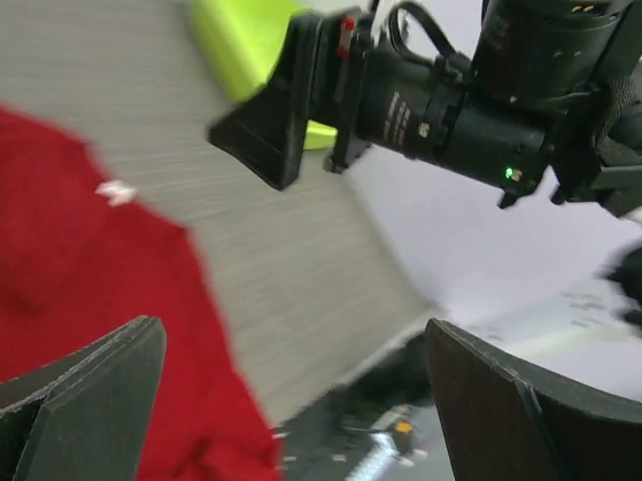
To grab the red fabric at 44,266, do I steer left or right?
left

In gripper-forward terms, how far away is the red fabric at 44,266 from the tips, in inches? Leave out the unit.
8.3

